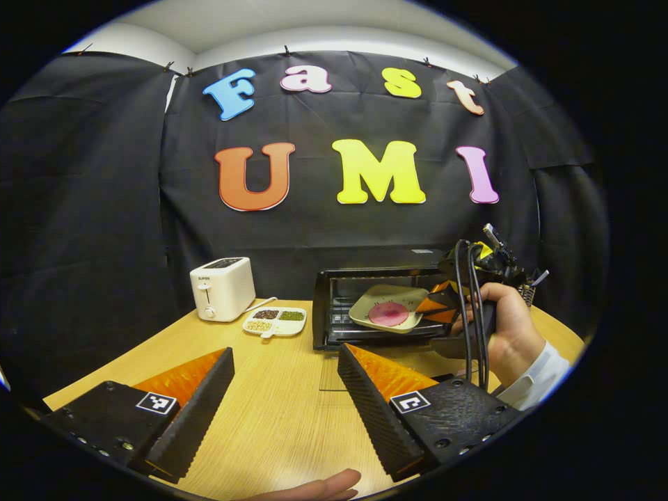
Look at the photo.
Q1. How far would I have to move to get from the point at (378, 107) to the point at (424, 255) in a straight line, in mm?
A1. About 697 millimetres.

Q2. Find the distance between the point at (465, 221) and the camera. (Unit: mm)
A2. About 764 millimetres.

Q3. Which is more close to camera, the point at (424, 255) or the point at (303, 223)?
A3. The point at (424, 255).

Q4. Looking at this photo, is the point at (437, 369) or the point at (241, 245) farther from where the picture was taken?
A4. The point at (241, 245).

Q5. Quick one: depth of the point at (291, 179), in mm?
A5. About 740 millimetres.

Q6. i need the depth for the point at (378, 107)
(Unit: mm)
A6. About 713 millimetres.

